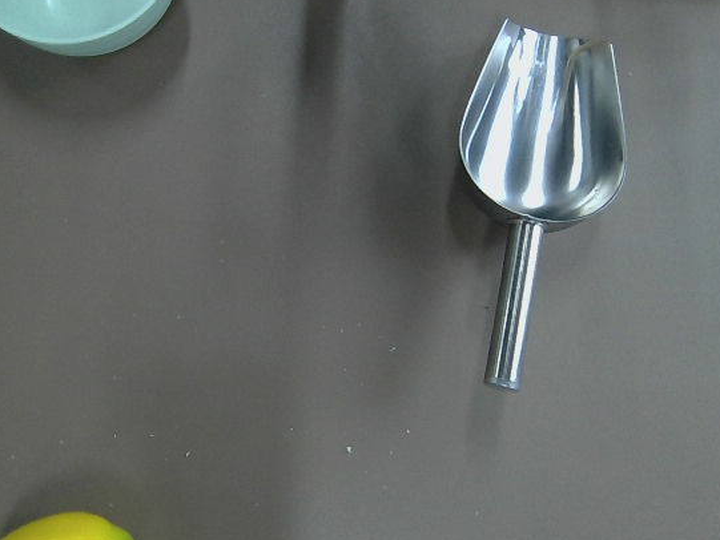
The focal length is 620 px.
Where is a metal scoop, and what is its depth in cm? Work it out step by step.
Pixel: (543, 128)
Edges: (484, 207), (615, 194)
Span in pixels = √((615 − 484)² + (207 − 194)²) = 132 px
Real span ≈ 7.4 cm
Distance from the camera = focal length × real span / span in pixels = 620 × 7.4 / 132 = 34.8 cm
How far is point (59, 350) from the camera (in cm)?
38.2
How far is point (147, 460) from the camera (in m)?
0.371
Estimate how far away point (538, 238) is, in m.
0.342
